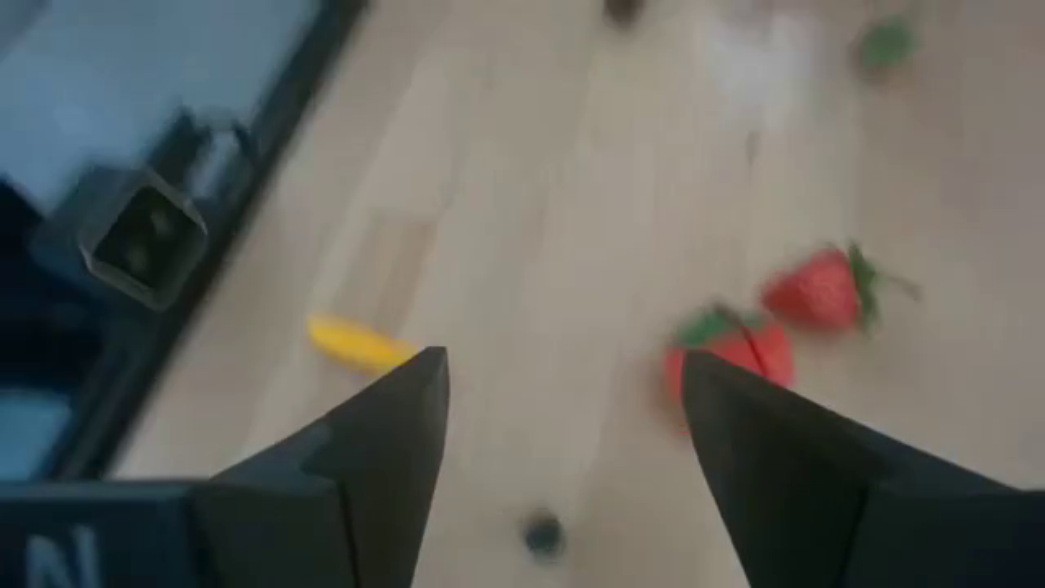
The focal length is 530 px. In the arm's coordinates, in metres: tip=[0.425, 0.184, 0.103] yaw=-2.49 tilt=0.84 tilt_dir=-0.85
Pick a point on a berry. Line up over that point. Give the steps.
Berry: at (539, 531)
Going straight down, the gripper lands at: (568, 473)
Gap right in the image ≈ -0.012 m
Gap up in the image ≈ -0.022 m
Image right, in the arm's axes = (cos(yaw), sin(yaw)) = (cos(-2.49), sin(-2.49)) = (-0.795, -0.606)
Image up, in the arm's axes = (-sin(yaw), cos(yaw)) = (0.606, -0.795)
Move = gap right · image right + gap up · image up = -0.012 · (-0.795, -0.606) + (-0.022) · (0.606, -0.795) = (-0.004, 0.025) m
Goal = tip + move = (0.425, 0.184) + (-0.004, 0.025) = (0.421, 0.209) m
Length of the move = √((-0.004)² + 0.025²) = 0.025 m
Already lined up (within 0.02 m)? 0.025 ≥ 0.02, so no
